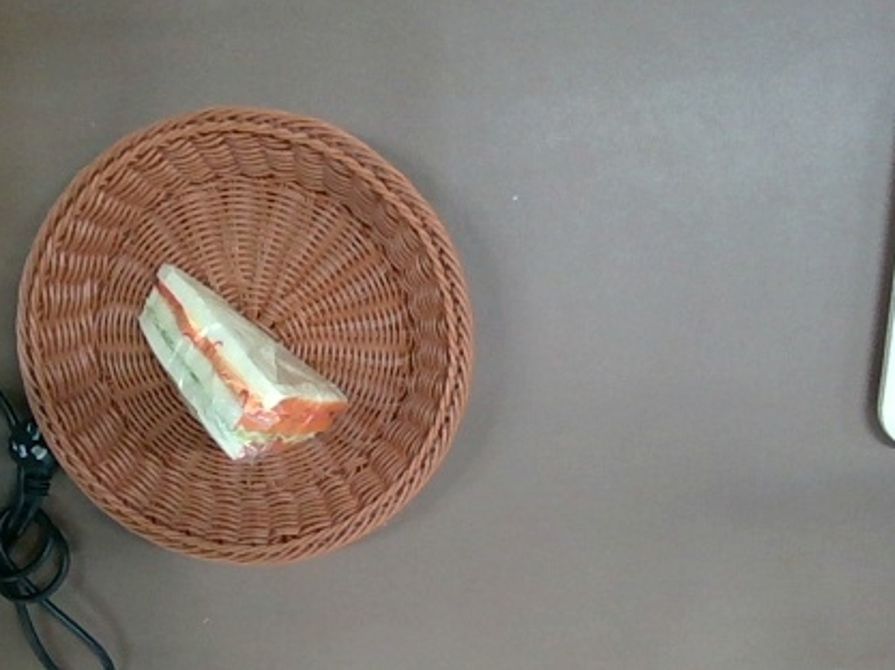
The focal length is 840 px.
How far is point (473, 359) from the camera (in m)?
0.53
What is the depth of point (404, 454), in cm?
56.5
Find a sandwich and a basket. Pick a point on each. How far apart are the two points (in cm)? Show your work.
Sandwich: at (237, 368), depth ≈ 48.4 cm
Basket: at (391, 250), depth ≈ 55.0 cm
Difference in the image plane ≈ 12.4 cm
Depth difference = 55.0 − 48.4 = 6.6 cm
Total distance = √(difference in the image plane² + depth difference²) = √(12.4² + 6.6²) = 14.0 cm
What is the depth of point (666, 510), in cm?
61.9
